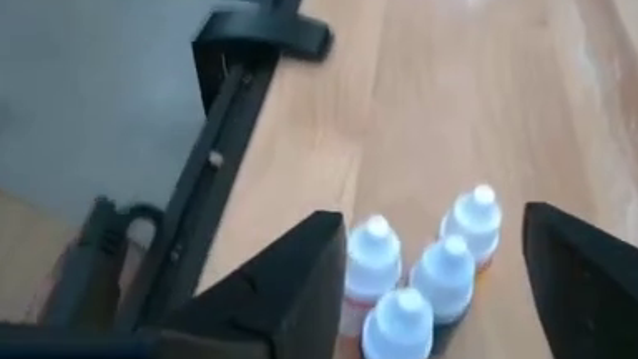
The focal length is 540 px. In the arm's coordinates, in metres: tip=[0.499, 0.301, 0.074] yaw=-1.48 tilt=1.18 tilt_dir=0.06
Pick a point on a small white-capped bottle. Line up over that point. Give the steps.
Small white-capped bottle: pixel (399, 326)
Spot straight below the gripper: (419, 301)
Offset right in the image ≈ -0.004 m
Offset up in the image ≈ -0.005 m
Image right, in the arm's axes = (cos(yaw), sin(yaw)) = (cos(-1.48), sin(-1.48)) = (0.091, -0.996)
Image up, in the arm's axes = (-sin(yaw), cos(yaw)) = (0.996, 0.091)
Move = offset right × image right + offset up × image up = -0.004 × (0.091, -0.996) + (-0.005) × (0.996, 0.091) = (-0.005, 0.004) m
New position = tip + move = (0.499, 0.301) + (-0.005, 0.004) = (0.494, 0.305) m
Length of the move = √((-0.005)² + 0.004²) = 0.006 m
Already lined up (within 0.02 m)? 0.006 < 0.02, so yes
